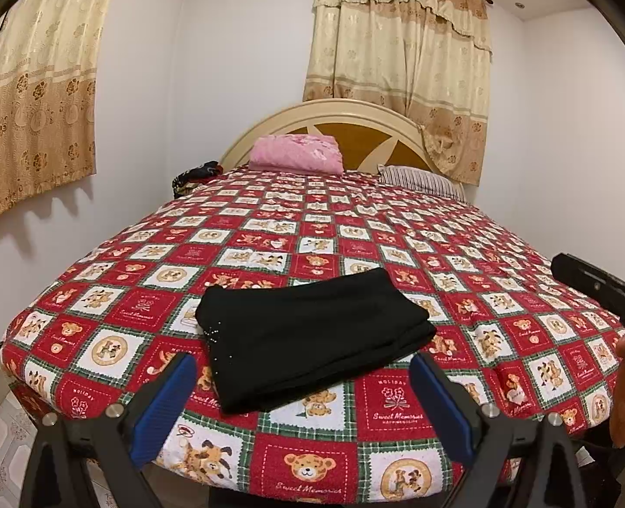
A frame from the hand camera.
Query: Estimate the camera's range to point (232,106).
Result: Approximately 1767 millimeters.
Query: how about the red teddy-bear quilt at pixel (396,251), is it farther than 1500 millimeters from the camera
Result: No
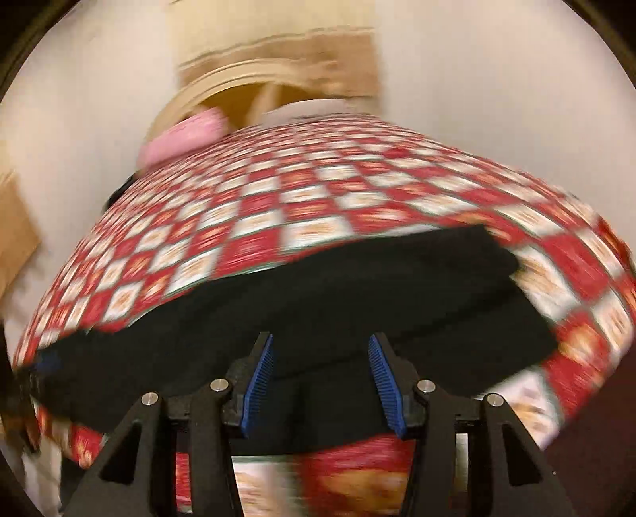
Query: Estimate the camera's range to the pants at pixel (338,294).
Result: Approximately 201 millimeters.
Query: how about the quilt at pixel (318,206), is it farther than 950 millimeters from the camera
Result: No
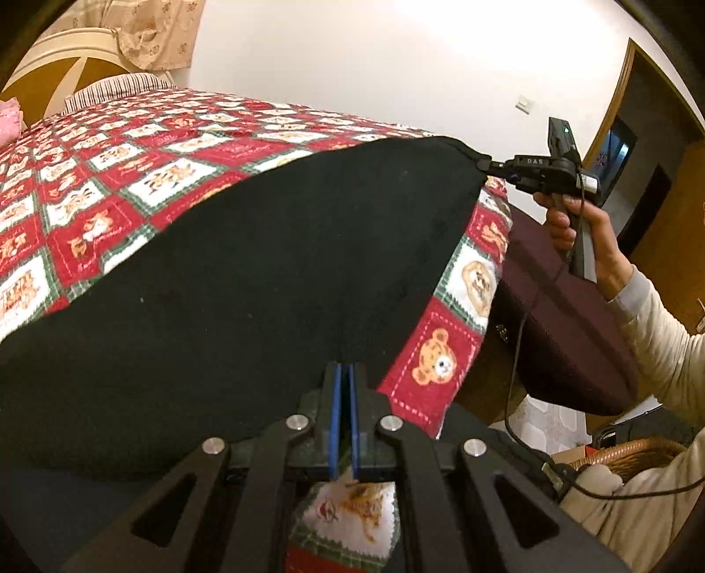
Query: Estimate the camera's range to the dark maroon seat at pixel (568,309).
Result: Approximately 308 millimeters.
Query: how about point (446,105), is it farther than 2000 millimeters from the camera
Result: No
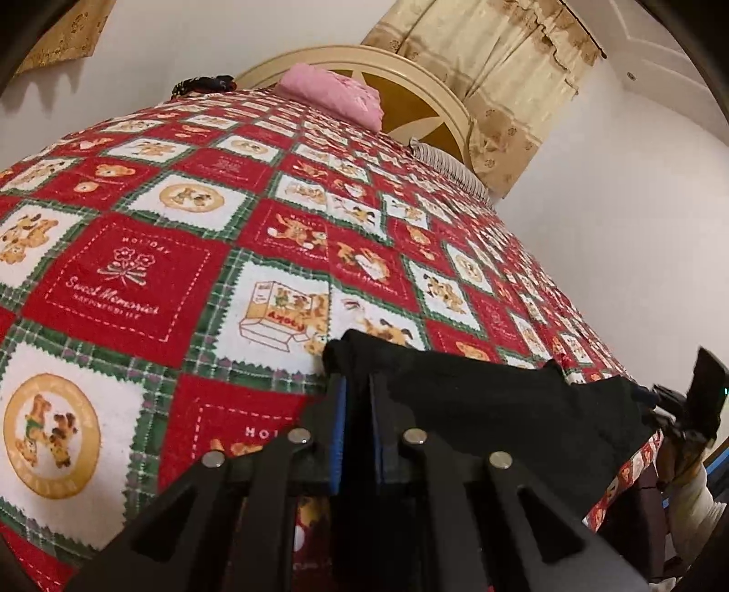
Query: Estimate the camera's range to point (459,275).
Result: Approximately 340 millimeters.
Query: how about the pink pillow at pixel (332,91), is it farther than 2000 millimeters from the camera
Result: No
